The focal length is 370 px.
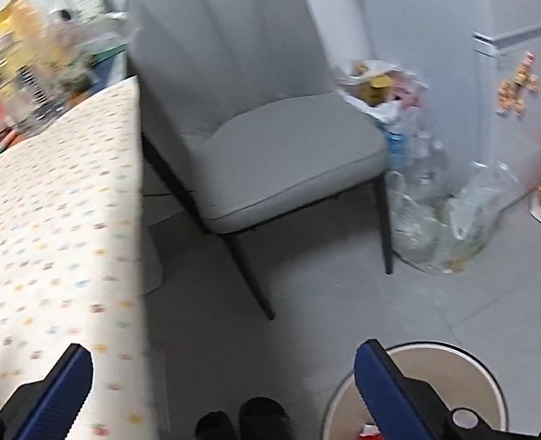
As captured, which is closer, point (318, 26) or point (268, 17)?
point (268, 17)

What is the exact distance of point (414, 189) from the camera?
0.959 metres

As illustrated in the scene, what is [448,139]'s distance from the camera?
101.8 cm

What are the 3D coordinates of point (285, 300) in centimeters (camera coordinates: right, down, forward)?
(4.7, 23.5, 107.3)

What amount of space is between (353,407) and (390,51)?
103.7 cm

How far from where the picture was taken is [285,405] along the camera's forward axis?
0.847m

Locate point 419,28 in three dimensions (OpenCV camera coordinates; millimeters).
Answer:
(422, -525, 863)

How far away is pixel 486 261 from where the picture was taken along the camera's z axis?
94.7 cm

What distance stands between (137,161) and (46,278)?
0.579 ft

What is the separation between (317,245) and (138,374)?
990mm

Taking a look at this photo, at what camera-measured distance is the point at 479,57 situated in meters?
0.717

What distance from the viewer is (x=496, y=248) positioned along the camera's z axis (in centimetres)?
96.5

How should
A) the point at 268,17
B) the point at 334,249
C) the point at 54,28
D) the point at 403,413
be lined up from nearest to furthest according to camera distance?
1. the point at 403,413
2. the point at 54,28
3. the point at 268,17
4. the point at 334,249

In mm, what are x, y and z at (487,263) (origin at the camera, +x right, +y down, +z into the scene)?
(637, 114, 941)

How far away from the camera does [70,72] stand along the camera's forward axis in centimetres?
63.9

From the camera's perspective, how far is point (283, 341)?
38.56 inches

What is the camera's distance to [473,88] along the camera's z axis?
0.801 metres

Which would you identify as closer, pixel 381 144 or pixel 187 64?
pixel 381 144

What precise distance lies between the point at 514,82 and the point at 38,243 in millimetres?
1013

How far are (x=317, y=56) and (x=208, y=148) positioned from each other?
37.7 centimetres

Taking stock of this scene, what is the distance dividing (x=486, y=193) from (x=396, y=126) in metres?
0.298

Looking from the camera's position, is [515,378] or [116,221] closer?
[116,221]

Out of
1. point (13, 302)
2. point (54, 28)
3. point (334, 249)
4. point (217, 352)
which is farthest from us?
point (334, 249)
